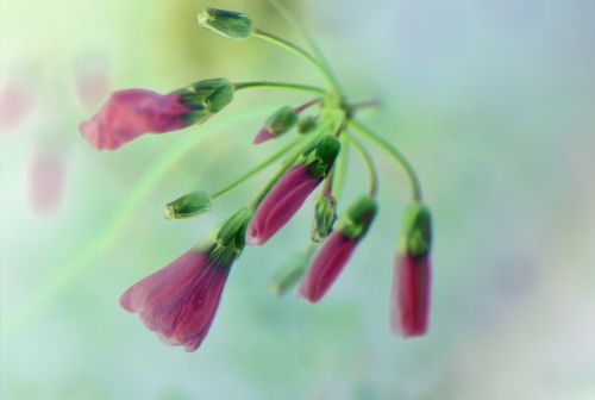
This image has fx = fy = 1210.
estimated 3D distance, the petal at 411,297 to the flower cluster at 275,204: 1.0 inches.
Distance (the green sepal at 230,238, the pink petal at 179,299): 0.3 inches.
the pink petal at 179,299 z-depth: 5.1 inches.
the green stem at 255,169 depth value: 5.4 inches.
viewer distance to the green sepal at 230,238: 5.2 inches.
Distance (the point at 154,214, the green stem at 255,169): 0.7 inches.
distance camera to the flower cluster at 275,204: 5.0 inches.
